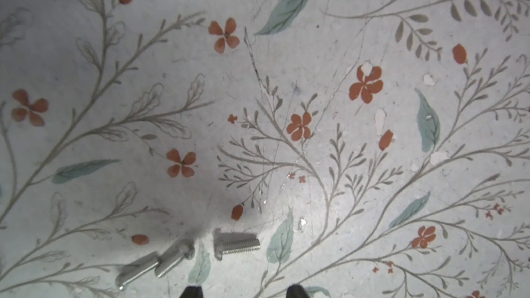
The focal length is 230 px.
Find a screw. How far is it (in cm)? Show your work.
Pixel: (244, 245)
Edge pixels: (214, 251), (257, 239)
Span in pixels = √((257 − 214)² + (251 − 239)²) = 45 px
True span ≈ 2.3 cm
Distance = focal length × true span ÷ span in pixels = 230 × 2.3 ÷ 45 = 11.8 cm
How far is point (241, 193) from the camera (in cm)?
11.3
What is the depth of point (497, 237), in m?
0.145
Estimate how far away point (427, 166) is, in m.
0.124
